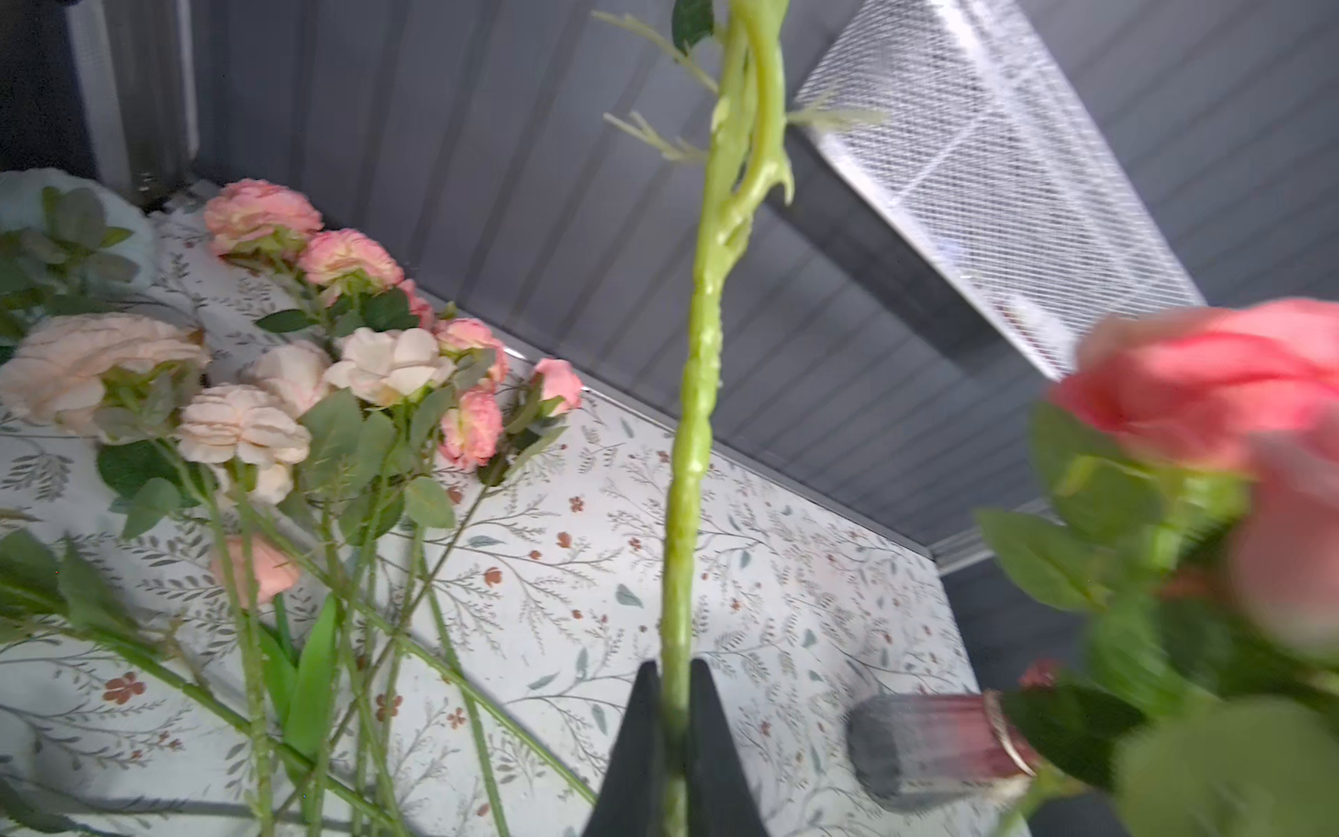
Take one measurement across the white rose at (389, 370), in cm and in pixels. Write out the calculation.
True size ≈ 5.3 cm
Endpoints: (389, 405), (390, 331)
Apparent size = √((390 - 389)² + (405 - 331)²) = 74 px
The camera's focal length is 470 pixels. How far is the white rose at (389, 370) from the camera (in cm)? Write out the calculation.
Distance = focal length · true size / apparent size = 470 · 5.3 / 74 = 33.7 cm
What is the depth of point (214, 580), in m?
0.292
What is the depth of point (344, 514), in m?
0.318
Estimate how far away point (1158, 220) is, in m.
0.452
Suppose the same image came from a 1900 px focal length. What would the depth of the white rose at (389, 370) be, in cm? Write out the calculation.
Distance = focal length · true size / apparent size = 1900 · 5.3 / 74 = 136.1 cm
